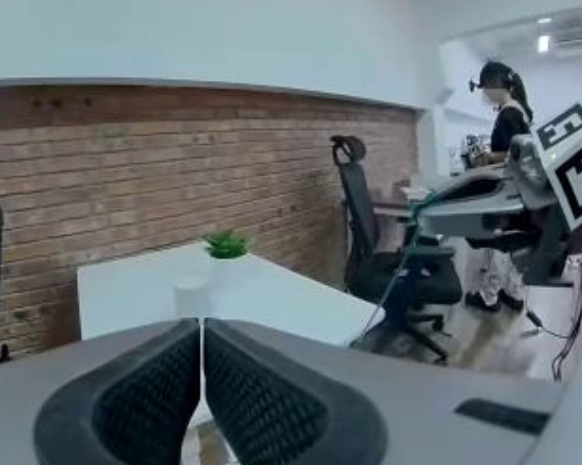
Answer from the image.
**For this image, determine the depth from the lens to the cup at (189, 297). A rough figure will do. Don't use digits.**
Two feet

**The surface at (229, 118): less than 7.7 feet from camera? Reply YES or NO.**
YES

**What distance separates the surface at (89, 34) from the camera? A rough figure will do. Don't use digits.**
Two feet

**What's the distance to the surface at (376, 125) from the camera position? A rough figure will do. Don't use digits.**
Seven feet

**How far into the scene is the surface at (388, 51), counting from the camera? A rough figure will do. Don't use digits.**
Seven feet

